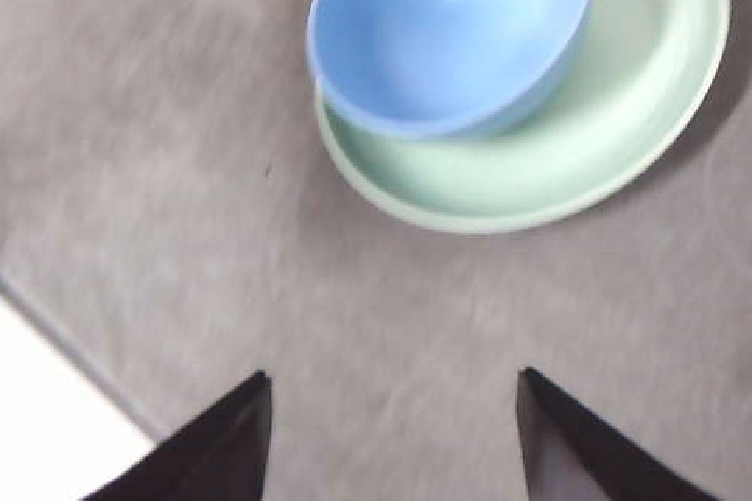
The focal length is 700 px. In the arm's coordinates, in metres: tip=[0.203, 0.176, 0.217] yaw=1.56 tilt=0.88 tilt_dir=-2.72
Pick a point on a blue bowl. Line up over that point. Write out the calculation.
Blue bowl: at (452, 0)
Going straight down, the gripper lands at: (606, 471)
Error right in the picture ≈ -0.051 m
Error up in the picture ≈ 0.238 m
Picture right, in the arm's axes = (cos(yaw), sin(yaw)) = (cos(1.56), sin(1.56)) = (0.011, 1.000)
Picture up, in the arm's axes = (-sin(yaw), cos(yaw)) = (-1.000, 0.011)
Move = error right * picture right + error up * picture up = -0.051 * (0.011, 1.000) + 0.238 * (-1.000, 0.011) = (-0.239, -0.048) m
Target = tip + move = (0.203, 0.176) + (-0.239, -0.048) = (-0.036, 0.128) m
Distance to move = sqrt((-0.239)^2 + (-0.048)^2) = 0.244 m
Lined up before the move (within 0.02 m)? 0.244 >= 0.02, so no
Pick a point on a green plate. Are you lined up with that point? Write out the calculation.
Green plate: at (636, 86)
Going straight down, the gripper lands at: (606, 471)
Error right in the picture ≈ 0.033 m
Error up in the picture ≈ 0.166 m
Picture right, in the arm's axes = (cos(yaw), sin(yaw)) = (cos(1.56), sin(1.56)) = (0.011, 1.000)
Picture up, in the arm's axes = (-sin(yaw), cos(yaw)) = (-1.000, 0.011)
Move = error right * picture right + error up * picture up = 0.033 * (0.011, 1.000) + 0.166 * (-1.000, 0.011) = (-0.166, 0.035) m
Target = tip + move = (0.203, 0.176) + (-0.166, 0.035) = (0.037, 0.211) m
Distance to move = sqrt((-0.166)^2 + 0.035^2) = 0.170 m
Lined up (within 0.02 m)? 0.170 >= 0.02, so no
